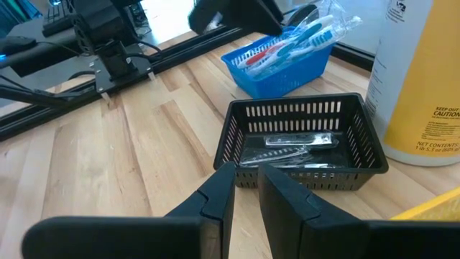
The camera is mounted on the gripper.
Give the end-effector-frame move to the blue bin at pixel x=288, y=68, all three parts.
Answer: 7.7 cm right, then 2.1 cm up, then 25.6 cm forward
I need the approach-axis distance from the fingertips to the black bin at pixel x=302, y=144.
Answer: around 16.6 cm
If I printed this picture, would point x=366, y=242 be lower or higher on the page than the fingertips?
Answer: lower
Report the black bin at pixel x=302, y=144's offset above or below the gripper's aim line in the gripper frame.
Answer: 5.9 cm down
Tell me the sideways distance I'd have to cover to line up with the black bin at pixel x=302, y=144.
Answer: 7.9 cm right
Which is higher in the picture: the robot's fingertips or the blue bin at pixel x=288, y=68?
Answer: the blue bin at pixel x=288, y=68
